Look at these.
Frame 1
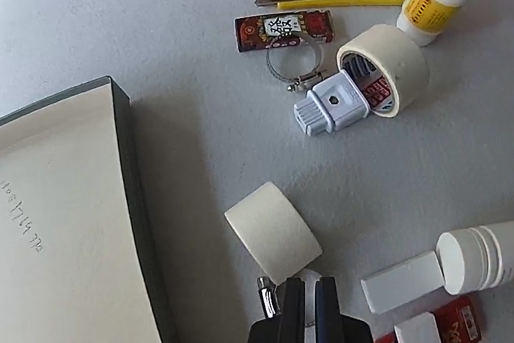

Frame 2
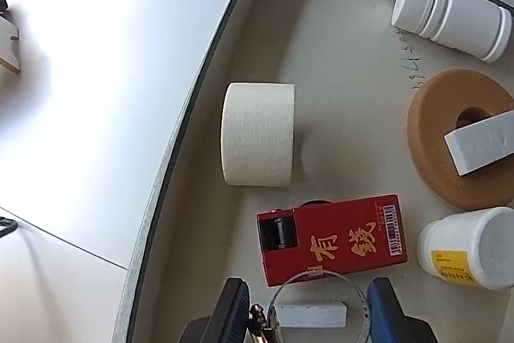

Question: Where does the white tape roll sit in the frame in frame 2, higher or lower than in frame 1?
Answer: Higher.

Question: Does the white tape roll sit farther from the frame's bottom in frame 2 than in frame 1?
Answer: Yes.

